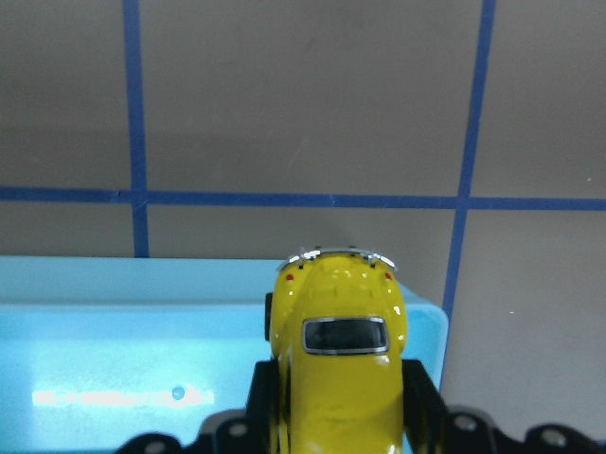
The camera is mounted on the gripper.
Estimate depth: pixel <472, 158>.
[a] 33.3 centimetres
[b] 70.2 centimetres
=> a
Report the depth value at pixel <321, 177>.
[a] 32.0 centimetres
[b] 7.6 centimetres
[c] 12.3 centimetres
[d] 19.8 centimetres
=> a
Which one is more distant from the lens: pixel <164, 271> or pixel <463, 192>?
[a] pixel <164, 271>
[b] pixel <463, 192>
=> b
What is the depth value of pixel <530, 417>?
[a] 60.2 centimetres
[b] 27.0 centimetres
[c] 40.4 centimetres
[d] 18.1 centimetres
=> c
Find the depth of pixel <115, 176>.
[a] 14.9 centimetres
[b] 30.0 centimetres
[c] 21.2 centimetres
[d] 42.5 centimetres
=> b
